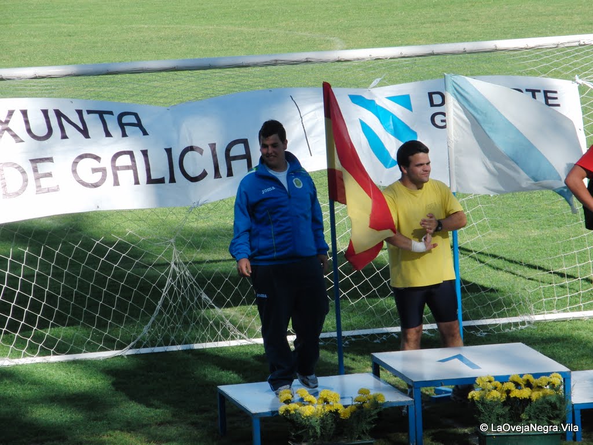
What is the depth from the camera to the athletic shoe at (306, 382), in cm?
2377.0
